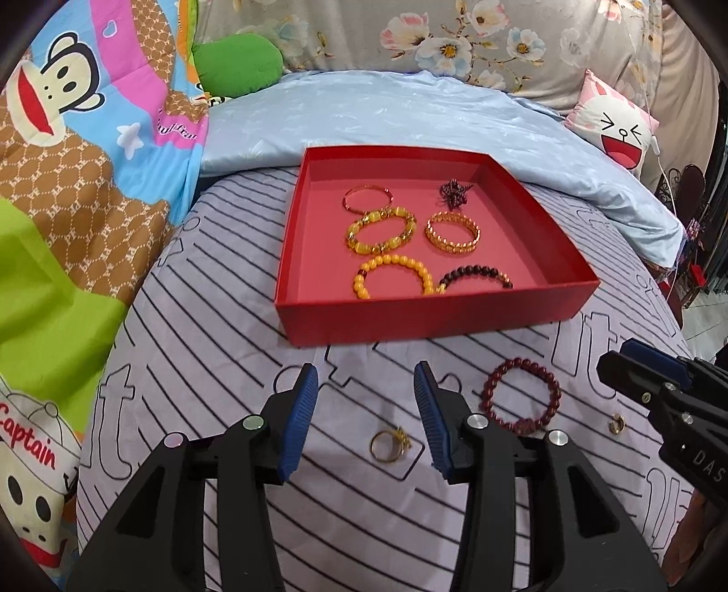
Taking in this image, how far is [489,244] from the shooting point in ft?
0.857

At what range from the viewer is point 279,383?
17.0cm

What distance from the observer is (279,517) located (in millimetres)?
116

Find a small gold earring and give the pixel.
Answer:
(617, 424)

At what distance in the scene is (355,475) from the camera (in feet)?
0.445

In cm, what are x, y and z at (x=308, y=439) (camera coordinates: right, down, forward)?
(-3.3, 8.5, 14.8)

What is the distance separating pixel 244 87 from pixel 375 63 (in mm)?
493

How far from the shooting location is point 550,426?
148 mm

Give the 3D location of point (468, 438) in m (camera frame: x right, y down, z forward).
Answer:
(0.031, 0.042, 0.071)

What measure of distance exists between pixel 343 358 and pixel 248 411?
73 mm

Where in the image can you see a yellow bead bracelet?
[396,260]

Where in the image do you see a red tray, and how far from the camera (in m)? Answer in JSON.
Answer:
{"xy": [423, 324], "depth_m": 0.174}

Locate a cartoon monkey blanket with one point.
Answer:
[68,182]

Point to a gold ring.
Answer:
(389, 446)

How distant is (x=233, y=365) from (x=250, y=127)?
41.0 cm

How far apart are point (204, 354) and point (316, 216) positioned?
17.6 cm

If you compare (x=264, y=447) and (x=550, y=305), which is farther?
(x=550, y=305)

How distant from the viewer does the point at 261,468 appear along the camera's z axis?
0.062m

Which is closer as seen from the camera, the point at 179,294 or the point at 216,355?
the point at 216,355

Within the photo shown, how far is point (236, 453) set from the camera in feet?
0.200

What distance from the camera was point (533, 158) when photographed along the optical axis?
0.376 metres

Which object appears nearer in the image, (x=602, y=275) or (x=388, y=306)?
(x=388, y=306)

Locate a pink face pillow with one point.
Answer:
(614, 128)
